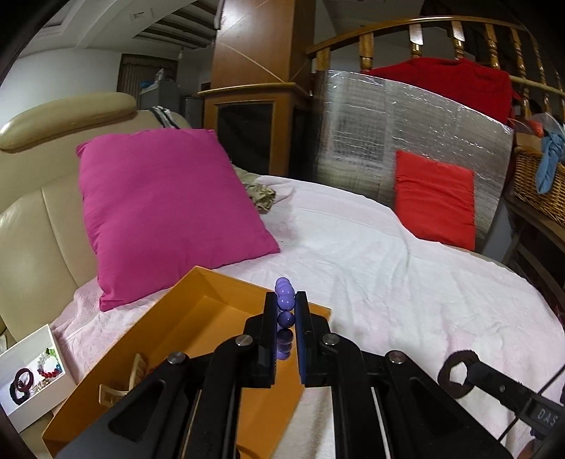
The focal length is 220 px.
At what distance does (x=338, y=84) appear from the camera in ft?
2.43

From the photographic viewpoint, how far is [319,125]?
872 mm

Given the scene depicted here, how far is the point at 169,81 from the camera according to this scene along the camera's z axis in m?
2.83

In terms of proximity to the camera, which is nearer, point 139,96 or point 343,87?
point 343,87

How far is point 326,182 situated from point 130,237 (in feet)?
2.92

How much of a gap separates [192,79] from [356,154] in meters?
5.25

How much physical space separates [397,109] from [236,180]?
0.77 m

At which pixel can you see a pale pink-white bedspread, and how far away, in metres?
[406, 282], 0.383 metres

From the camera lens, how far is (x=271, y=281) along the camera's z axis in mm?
376

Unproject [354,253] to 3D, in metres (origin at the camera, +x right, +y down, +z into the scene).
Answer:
(0.170, 0.027, 0.488)

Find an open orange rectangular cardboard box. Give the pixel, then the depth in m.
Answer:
[198,318], 0.280 m

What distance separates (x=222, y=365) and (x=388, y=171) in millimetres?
1004

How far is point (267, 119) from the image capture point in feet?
2.47

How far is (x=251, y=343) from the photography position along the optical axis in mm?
75

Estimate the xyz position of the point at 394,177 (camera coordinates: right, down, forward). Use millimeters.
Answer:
(506, -293, 848)

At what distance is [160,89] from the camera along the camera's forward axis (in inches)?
108.47

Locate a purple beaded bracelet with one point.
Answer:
[284, 300]

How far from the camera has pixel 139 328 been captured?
201 mm

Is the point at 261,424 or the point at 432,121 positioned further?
the point at 432,121

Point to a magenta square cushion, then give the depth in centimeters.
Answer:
(166, 208), 31.9 centimeters

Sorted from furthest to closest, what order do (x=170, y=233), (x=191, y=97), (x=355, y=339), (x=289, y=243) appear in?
(x=191, y=97)
(x=289, y=243)
(x=170, y=233)
(x=355, y=339)
